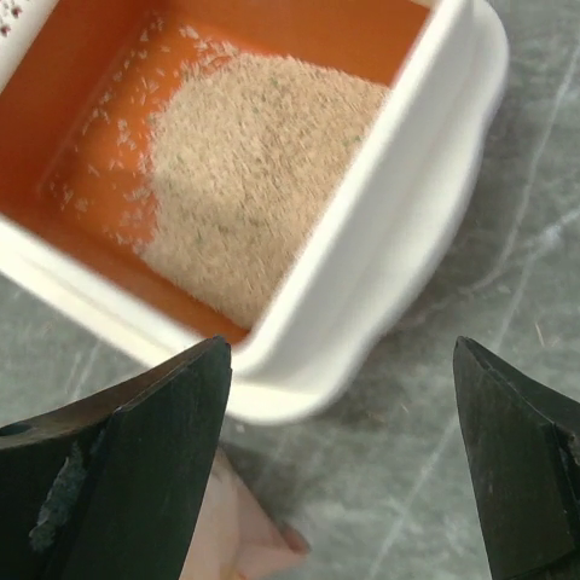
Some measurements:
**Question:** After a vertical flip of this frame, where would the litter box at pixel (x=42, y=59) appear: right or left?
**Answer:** Left

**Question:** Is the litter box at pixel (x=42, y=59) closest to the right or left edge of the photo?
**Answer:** Left

